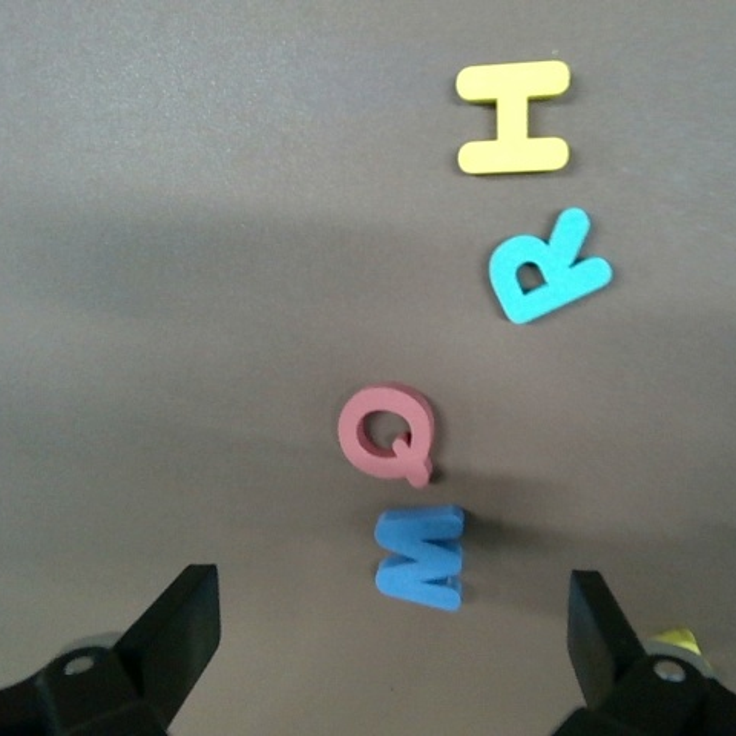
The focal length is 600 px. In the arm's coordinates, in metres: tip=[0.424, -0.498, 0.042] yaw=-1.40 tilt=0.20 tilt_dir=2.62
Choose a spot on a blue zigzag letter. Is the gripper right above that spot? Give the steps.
Blue zigzag letter: pixel (422, 571)
Where the gripper would land: (418, 523)
Gap right in the picture ≈ 0.001 m
Gap up in the picture ≈ -0.019 m
Picture right, in the arm's axes = (cos(yaw), sin(yaw)) = (cos(-1.40), sin(-1.40)) = (0.170, -0.985)
Picture up, in the arm's axes = (-sin(yaw), cos(yaw)) = (0.985, 0.170)
Move = gap right × picture right + gap up × picture up = 0.001 × (0.170, -0.985) + (-0.019) × (0.985, 0.170) = (-0.019, -0.004) m
Target = tip + move = (0.424, -0.498) + (-0.019, -0.004) = (0.405, -0.502) m
Distance to move = √((-0.019)² + (-0.004)²) = 0.019 m
Lined up (within 0.02 m)? 0.019 < 0.02, so yes
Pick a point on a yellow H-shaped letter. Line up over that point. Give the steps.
Yellow H-shaped letter: pixel (508, 85)
Where the gripper would land: (418, 523)
Gap right in the picture ≈ 0.029 m
Gap up in the picture ≈ 0.138 m
Picture right, in the arm's axes = (cos(yaw), sin(yaw)) = (cos(-1.40), sin(-1.40)) = (0.170, -0.985)
Picture up, in the arm's axes = (-sin(yaw), cos(yaw)) = (0.985, 0.170)
Move = gap right × picture right + gap up × picture up = 0.029 × (0.170, -0.985) + 0.138 × (0.985, 0.170) = (0.141, -0.005) m
Target = tip + move = (0.424, -0.498) + (0.141, -0.005) = (0.565, -0.503) m
Distance to move = √(0.141² + (-0.005)²) = 0.141 m
Lined up before the move (within 0.02 m)? 0.141 ≥ 0.02, so no
